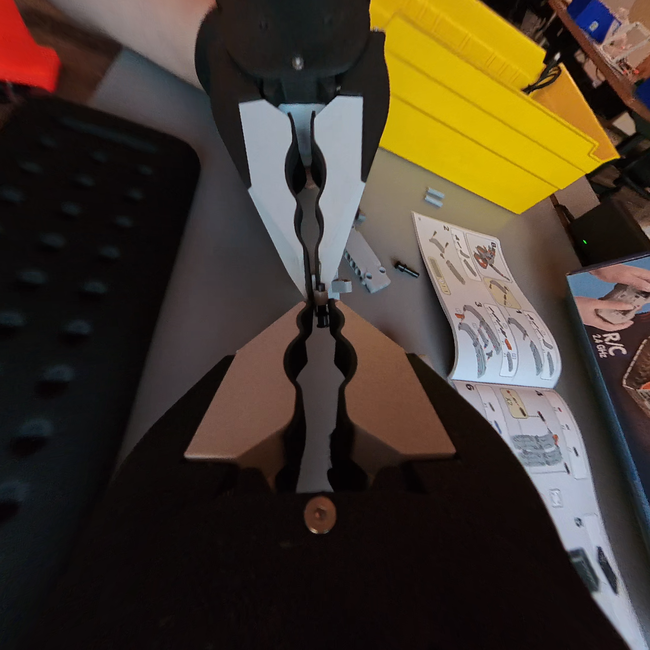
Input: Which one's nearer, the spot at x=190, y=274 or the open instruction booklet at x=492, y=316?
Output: The spot at x=190, y=274.
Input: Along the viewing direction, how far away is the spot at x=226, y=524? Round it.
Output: ~2 inches.
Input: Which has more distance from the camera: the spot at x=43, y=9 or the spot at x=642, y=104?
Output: The spot at x=642, y=104.
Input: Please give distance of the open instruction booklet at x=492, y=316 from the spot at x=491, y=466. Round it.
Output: ~9 inches.
